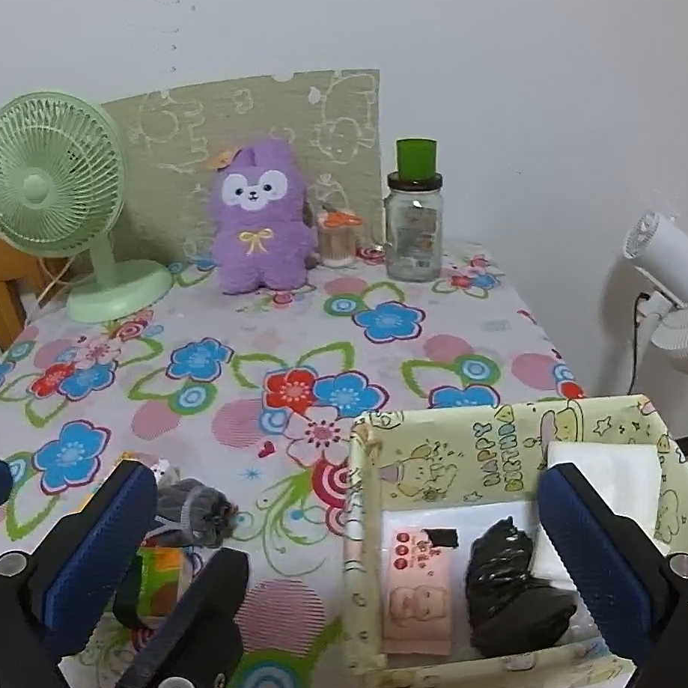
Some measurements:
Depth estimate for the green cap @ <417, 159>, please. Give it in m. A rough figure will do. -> 0.54 m
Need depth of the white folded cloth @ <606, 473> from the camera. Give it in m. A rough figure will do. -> 0.24 m
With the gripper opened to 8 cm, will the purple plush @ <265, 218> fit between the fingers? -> no
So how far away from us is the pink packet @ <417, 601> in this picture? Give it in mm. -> 239 mm
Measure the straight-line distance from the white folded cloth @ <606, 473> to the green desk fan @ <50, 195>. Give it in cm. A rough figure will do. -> 59 cm
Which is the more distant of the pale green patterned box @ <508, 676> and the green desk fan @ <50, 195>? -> the green desk fan
